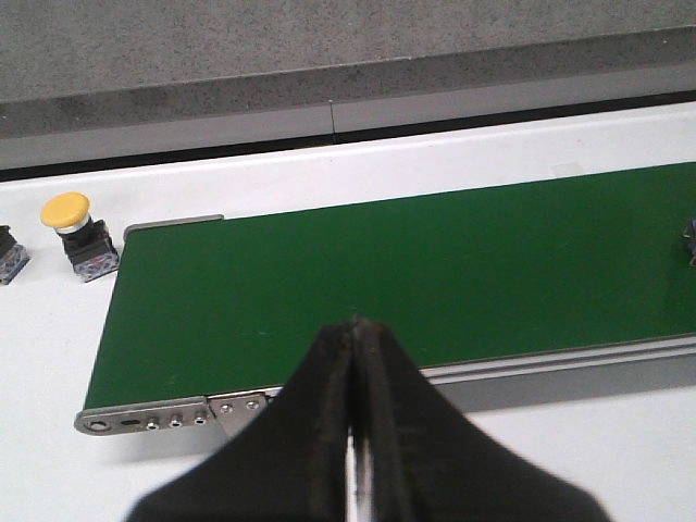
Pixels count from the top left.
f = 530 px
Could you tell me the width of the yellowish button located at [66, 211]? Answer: 4 cm
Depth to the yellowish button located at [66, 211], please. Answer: 43 cm
